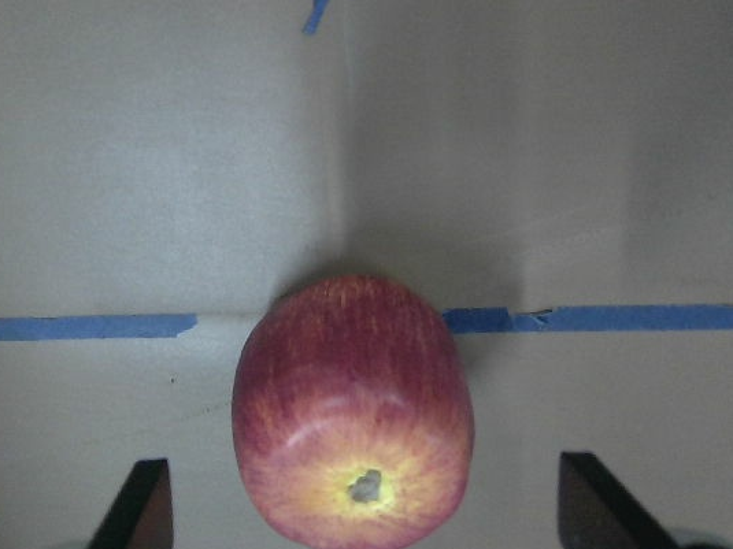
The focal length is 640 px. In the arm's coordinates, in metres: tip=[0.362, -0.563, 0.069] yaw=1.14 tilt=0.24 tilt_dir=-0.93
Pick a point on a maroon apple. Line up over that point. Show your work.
Maroon apple: at (352, 408)
Going straight down, the gripper lands at: (362, 446)
Offset right in the picture ≈ -0.003 m
Offset up in the picture ≈ 0.009 m
Picture right, in the arm's axes = (cos(yaw), sin(yaw)) = (cos(1.14), sin(1.14)) = (0.418, 0.909)
Picture up, in the arm's axes = (-sin(yaw), cos(yaw)) = (-0.909, 0.418)
Move = offset right × picture right + offset up × picture up = -0.003 × (0.418, 0.909) + 0.009 × (-0.909, 0.418) = (-0.009, 0.001) m
Goal = tip + move = (0.362, -0.563) + (-0.009, 0.001) = (0.353, -0.562) m
Length of the move = √((-0.009)² + 0.001²) = 0.009 m
Lined up to begin with (within 0.02 m)? 0.009 < 0.02, so yes
